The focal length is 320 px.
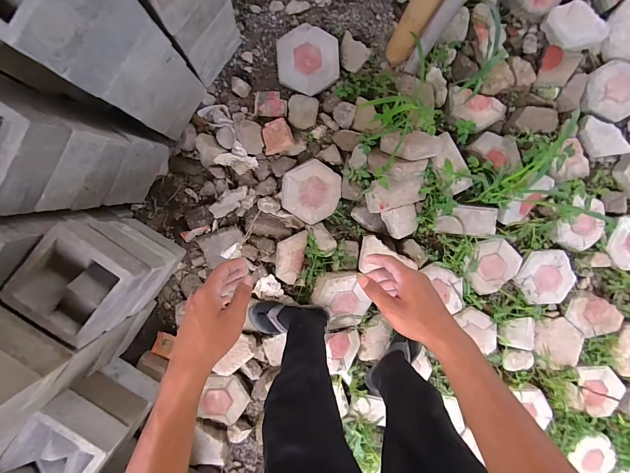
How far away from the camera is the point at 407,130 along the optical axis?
100.4 cm

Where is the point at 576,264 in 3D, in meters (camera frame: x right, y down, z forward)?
(0.970, 0.104, 1.178)

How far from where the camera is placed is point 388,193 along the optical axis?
1.073 metres

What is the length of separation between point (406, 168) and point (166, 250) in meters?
0.796

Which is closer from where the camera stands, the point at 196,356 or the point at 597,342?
the point at 196,356

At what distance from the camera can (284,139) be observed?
3.425 feet

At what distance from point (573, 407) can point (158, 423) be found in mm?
1504

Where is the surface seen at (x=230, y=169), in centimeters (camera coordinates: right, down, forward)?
(-29.8, -23.8, 112.2)

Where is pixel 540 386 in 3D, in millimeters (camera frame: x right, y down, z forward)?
(857, 569, 1210)

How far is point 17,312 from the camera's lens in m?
0.675

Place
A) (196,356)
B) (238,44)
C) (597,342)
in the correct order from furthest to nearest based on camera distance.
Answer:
(597,342) → (238,44) → (196,356)

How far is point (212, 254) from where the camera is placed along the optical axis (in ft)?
3.647

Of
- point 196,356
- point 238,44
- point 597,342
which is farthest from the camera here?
point 597,342

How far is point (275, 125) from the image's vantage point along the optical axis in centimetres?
106.0

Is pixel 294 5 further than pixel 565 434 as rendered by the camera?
No

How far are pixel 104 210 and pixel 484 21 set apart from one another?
4.432ft

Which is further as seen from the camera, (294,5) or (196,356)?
(294,5)

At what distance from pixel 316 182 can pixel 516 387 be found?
1.068 m

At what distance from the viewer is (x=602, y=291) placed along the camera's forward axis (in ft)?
3.969

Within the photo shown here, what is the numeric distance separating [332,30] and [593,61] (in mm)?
936

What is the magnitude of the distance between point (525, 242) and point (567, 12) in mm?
777

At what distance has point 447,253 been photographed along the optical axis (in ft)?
3.769

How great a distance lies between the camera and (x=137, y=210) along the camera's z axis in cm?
109.1
